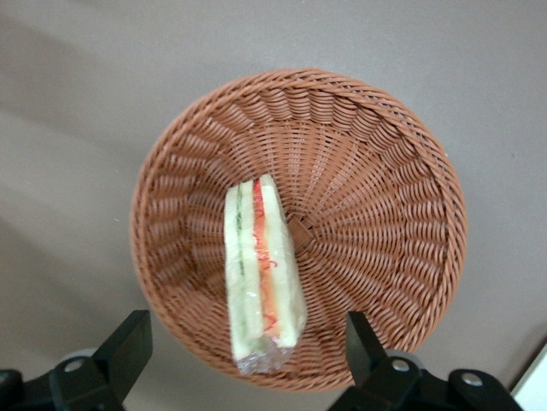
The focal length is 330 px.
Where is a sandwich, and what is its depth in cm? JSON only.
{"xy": [256, 265], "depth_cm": 25.8}
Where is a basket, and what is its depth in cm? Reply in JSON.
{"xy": [376, 171], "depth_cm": 31.1}
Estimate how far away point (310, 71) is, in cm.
25.8
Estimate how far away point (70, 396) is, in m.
0.090
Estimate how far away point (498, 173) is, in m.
0.316
